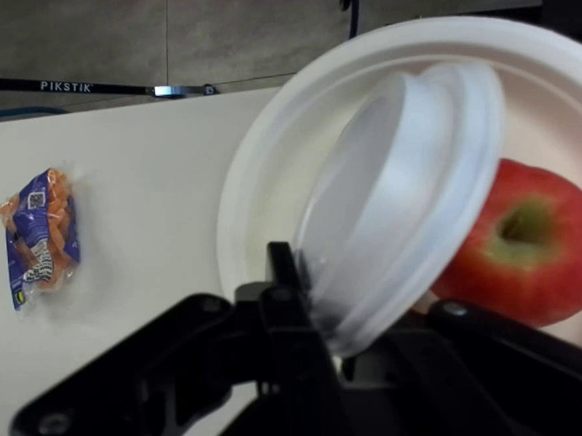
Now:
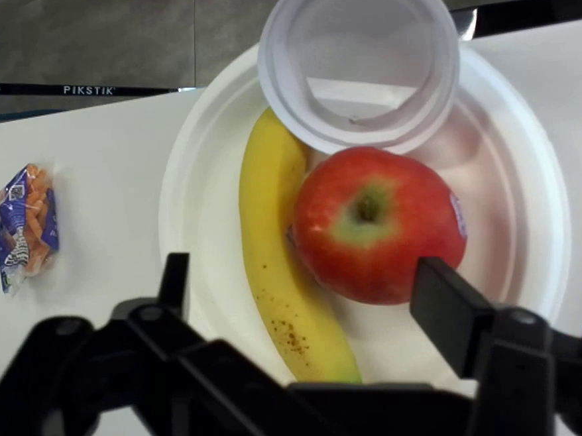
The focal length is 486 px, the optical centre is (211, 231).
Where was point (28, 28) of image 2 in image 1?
out of view
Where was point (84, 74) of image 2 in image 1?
[46, 69]
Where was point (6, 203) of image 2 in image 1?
[25, 212]
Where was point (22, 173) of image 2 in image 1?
[42, 178]
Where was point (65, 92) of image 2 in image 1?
[42, 88]
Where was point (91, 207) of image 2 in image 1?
[121, 216]
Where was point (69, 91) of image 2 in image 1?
[47, 87]
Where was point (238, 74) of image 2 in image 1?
[315, 76]
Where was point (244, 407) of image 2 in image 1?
on the gripper
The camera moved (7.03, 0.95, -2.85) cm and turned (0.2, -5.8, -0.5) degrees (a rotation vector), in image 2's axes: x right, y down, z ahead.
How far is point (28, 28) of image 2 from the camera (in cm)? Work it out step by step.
In image 1: out of view, so can't triangulate
Estimated depth: about 206.1 cm
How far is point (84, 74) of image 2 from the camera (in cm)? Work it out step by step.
In image 1: (46, 69)
Lens distortion: small
With the camera's turn undone = (46, 69) rotated by (-0.2, 5.8, 0.5) degrees = (101, 74)
Shift in x = 101 - 84 = 17 px
Pixels from centre = 101 - 211 = -110 px
Depth = (focal length * move right - pixels from centre * move ahead) / shift = (486 * 7.03 - (-110) * (-2.85)) / 17 = (3416.58 - 313.5) / 17 = 3103.08 / 17 = 182.5 cm
